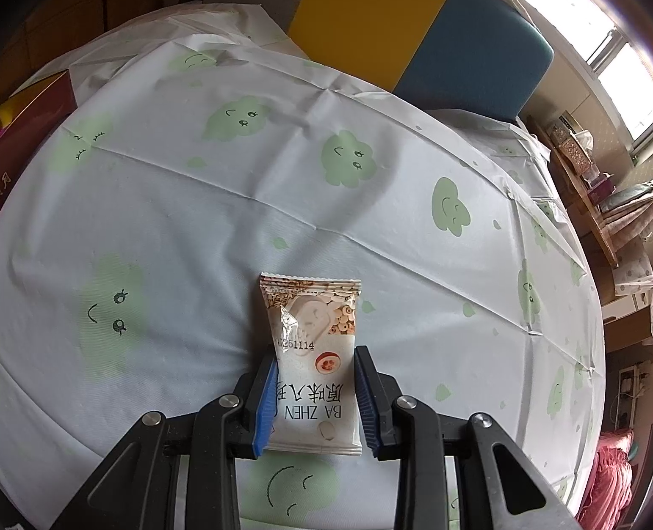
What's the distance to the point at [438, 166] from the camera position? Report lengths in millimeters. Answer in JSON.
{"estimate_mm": 227}
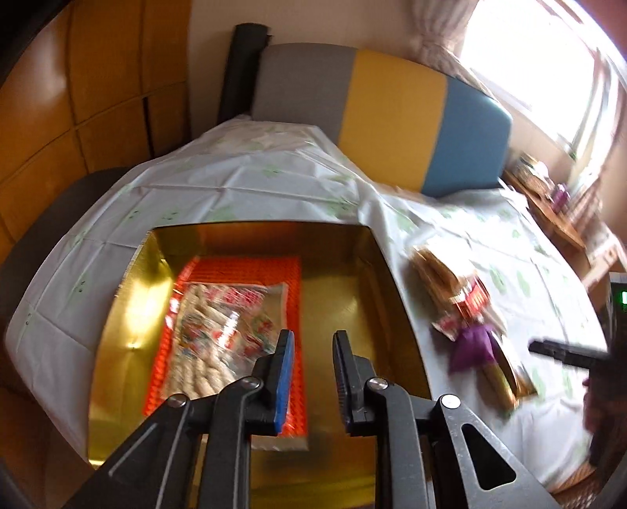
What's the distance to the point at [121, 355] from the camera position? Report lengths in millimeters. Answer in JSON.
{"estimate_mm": 177}
